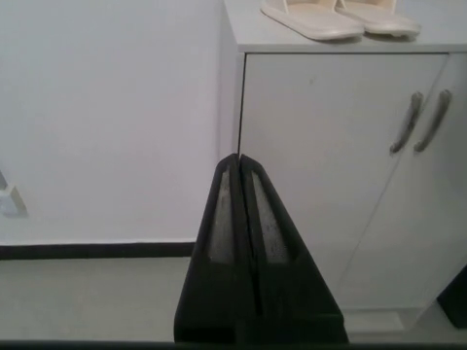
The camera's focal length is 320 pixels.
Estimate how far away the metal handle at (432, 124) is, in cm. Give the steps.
True size ~ 7.9 cm
Endpoints: (419, 152), (449, 91)
Size in pixels = sqrt((449 - 419)**2 + (152 - 91)**2) = 68 px
Depth = focal length * true size / size in pixels = 320 * 7.9 / 68 = 37.2 cm
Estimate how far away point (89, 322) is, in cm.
75.3
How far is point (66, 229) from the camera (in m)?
0.80
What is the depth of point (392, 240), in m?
0.52
